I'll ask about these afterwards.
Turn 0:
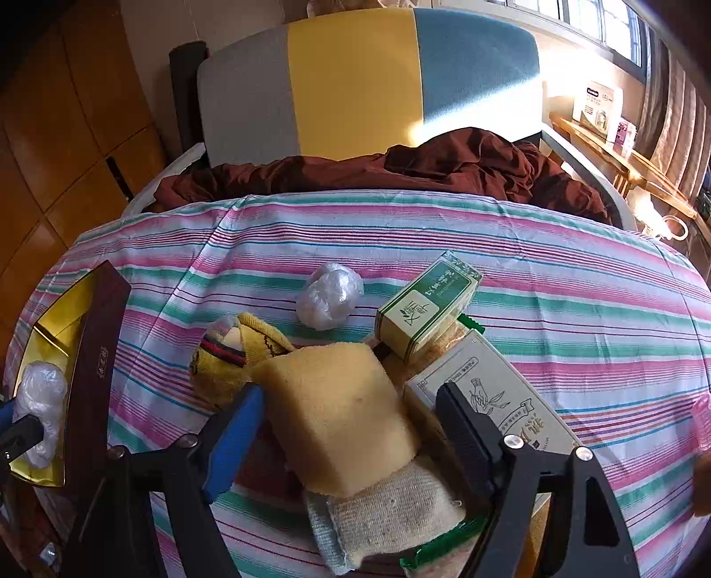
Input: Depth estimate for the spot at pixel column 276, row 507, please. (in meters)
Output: 0.13
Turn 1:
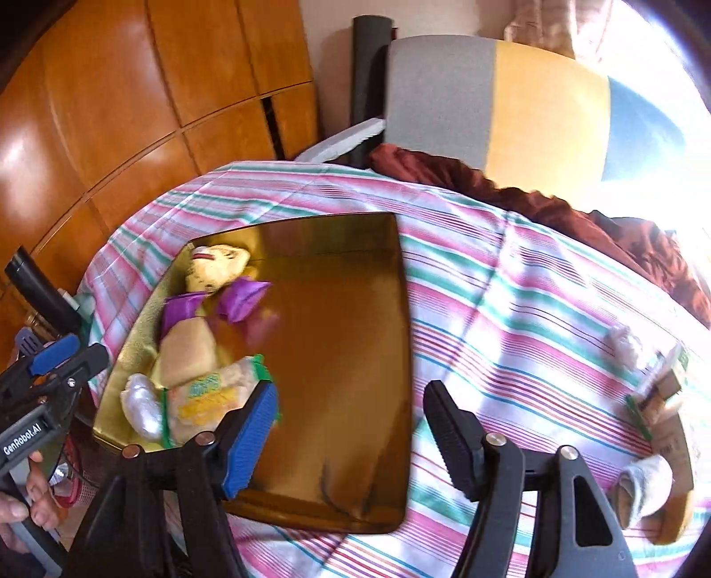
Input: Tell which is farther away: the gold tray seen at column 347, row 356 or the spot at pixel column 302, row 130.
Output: spot at pixel column 302, row 130
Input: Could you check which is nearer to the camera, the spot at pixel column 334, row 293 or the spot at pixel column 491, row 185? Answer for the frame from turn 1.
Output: spot at pixel column 334, row 293
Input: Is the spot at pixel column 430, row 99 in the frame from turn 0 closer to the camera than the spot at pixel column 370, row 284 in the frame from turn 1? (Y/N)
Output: N.
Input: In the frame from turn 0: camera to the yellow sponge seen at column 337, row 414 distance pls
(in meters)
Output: 0.11
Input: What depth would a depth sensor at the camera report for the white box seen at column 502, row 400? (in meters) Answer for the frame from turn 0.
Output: 0.11
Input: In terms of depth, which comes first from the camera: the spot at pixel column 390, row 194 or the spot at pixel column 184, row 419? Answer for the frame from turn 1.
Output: spot at pixel column 184, row 419
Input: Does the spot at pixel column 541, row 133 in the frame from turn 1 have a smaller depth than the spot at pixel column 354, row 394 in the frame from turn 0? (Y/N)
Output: N.
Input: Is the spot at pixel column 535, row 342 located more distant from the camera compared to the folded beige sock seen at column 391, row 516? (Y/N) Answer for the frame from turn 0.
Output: Y.
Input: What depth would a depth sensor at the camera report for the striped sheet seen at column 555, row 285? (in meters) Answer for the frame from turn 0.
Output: 0.20
